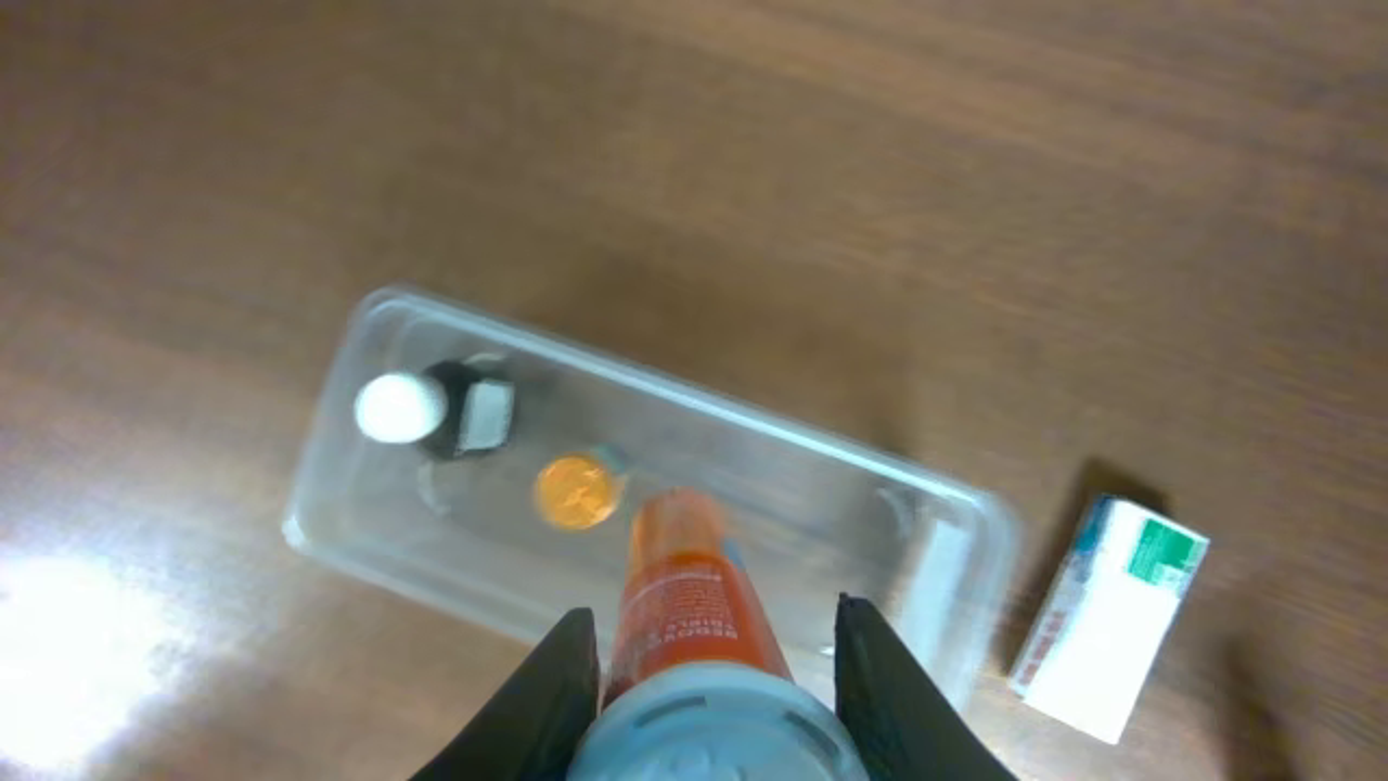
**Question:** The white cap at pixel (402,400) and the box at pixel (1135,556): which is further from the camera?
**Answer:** The box.

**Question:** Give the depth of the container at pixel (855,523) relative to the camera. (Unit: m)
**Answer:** 0.410 m.

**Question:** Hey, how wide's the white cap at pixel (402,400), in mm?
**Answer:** 38 mm.

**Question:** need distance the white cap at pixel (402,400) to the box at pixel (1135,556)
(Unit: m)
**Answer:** 0.380 m.

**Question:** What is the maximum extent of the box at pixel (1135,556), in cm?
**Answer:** 12.2 cm.

